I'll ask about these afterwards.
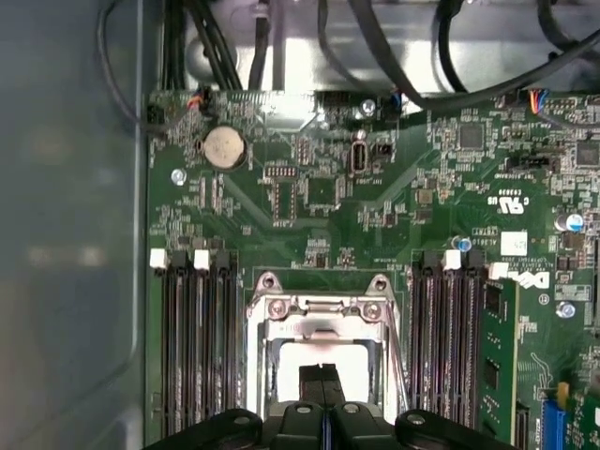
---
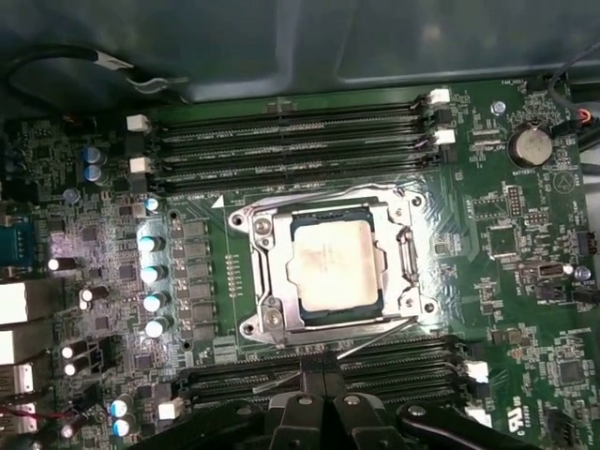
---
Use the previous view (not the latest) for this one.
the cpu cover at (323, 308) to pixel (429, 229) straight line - 2.6 inches
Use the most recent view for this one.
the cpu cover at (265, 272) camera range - 7.3 inches
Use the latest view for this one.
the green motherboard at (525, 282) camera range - 7.8 inches
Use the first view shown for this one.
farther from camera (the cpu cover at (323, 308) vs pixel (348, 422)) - the cpu cover at (323, 308)
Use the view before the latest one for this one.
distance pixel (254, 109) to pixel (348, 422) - 5.8 inches
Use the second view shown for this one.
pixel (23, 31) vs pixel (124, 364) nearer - pixel (23, 31)
